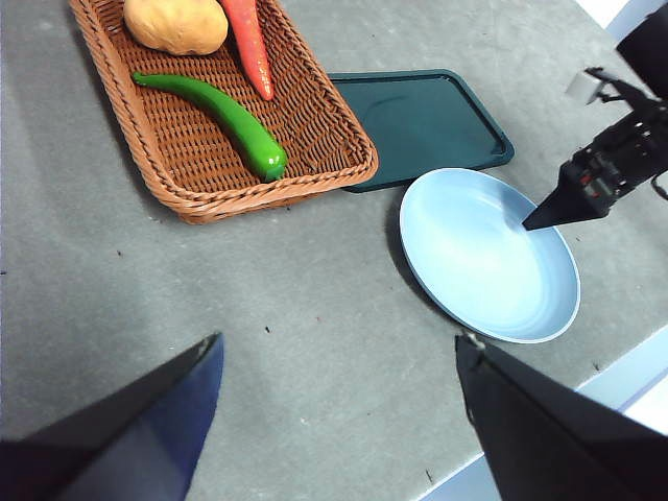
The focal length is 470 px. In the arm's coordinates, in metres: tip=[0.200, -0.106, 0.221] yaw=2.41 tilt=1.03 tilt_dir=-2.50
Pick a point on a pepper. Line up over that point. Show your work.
Pepper: pixel (263, 153)
Spot straight below the gripper: (234, 489)
Error right in the image ≈ -0.016 m (measured parallel to the ground, though from here the point appears right of the landing spot)
Error up in the image ≈ 0.244 m
Image right, in the arm's axes = (cos(yaw), sin(yaw)) = (cos(2.41), sin(2.41)) = (-0.744, 0.668)
Image up, in the arm's axes = (-sin(yaw), cos(yaw)) = (-0.668, -0.744)
Move = error right × image right + error up × image up = -0.016 × (-0.744, 0.668) + 0.244 × (-0.668, -0.744) = (-0.151, -0.192) m
Goal = tip + move = (0.200, -0.106) + (-0.151, -0.192) = (0.049, -0.298) m
Length of the move = √((-0.151)² + (-0.192)²) = 0.244 m
Already lined up (within 0.02 m)? 0.244 ≥ 0.02, so no
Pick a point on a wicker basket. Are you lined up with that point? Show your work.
Wicker basket: pixel (193, 171)
Spot straight below the gripper: (234, 489)
Error right in the image ≈ -0.069 m
Error up in the image ≈ 0.235 m
Image right, in the arm's axes = (cos(yaw), sin(yaw)) = (cos(2.41), sin(2.41)) = (-0.744, 0.668)
Image up, in the arm's axes = (-sin(yaw), cos(yaw)) = (-0.668, -0.744)
Move = error right × image right + error up × image up = -0.069 × (-0.744, 0.668) + 0.235 × (-0.668, -0.744) = (-0.106, -0.221) m
Goal = tip + move = (0.200, -0.106) + (-0.106, -0.221) = (0.094, -0.327) m
Length of the move = √((-0.106)² + (-0.221)²) = 0.245 m
Lined up (within 0.02 m)? 0.245 ≥ 0.02, so no
